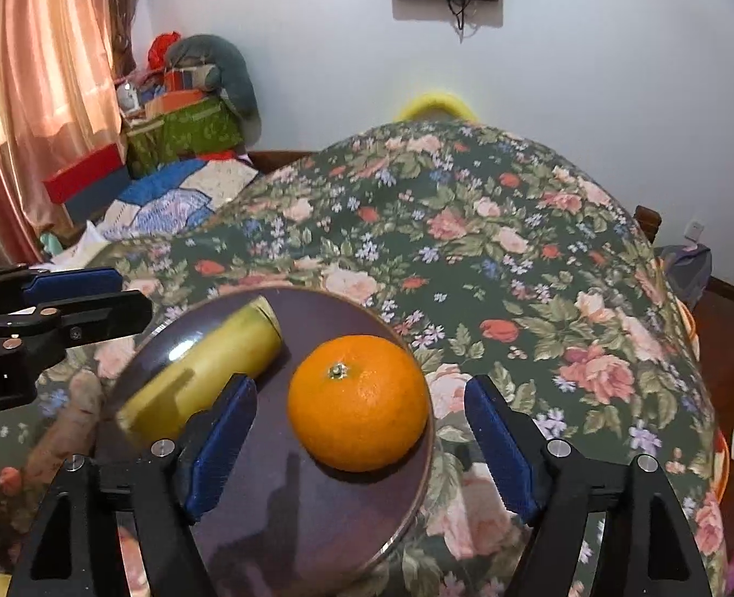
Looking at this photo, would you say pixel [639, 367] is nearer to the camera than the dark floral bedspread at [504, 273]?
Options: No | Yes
Yes

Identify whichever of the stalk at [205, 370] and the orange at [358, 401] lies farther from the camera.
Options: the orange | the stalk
the stalk

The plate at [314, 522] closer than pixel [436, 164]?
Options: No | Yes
Yes

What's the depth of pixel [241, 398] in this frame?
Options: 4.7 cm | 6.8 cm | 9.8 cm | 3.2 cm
9.8 cm

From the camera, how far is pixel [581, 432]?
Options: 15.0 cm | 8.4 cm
15.0 cm

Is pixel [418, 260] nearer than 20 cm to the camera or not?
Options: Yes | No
No

